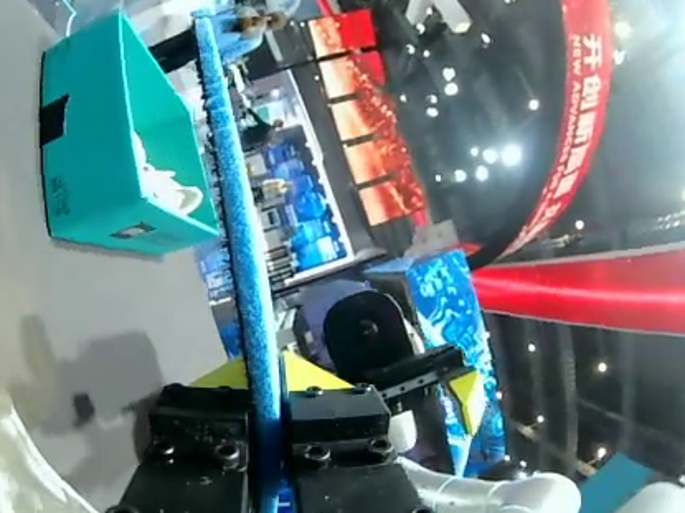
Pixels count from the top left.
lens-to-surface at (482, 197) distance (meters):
5.5
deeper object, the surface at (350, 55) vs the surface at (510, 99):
surface at (350, 55)
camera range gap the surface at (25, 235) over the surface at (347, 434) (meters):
0.2
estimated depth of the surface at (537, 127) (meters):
4.1
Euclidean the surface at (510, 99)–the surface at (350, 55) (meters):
3.4
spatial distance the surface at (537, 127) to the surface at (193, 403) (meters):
5.2
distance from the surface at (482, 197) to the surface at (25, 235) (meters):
6.0
